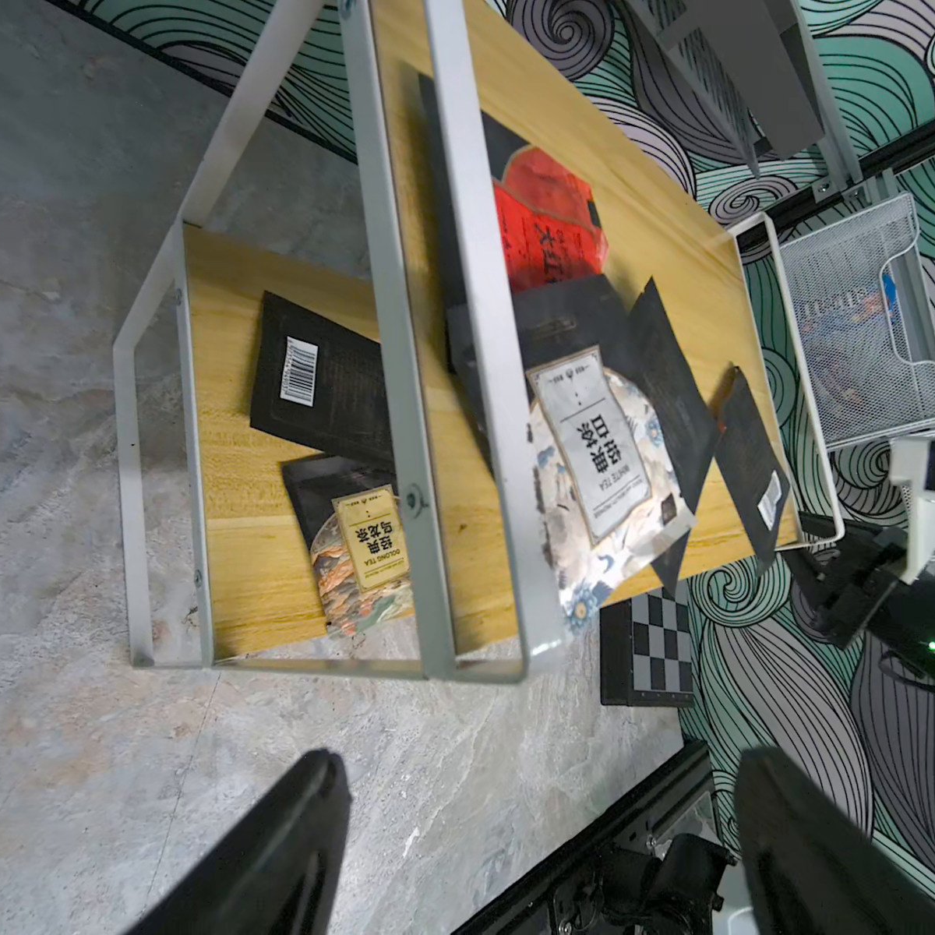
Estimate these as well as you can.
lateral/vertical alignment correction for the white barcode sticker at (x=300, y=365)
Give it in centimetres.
left by 13.1, then up by 1.0
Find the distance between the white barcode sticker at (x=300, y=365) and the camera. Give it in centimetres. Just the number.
28.4
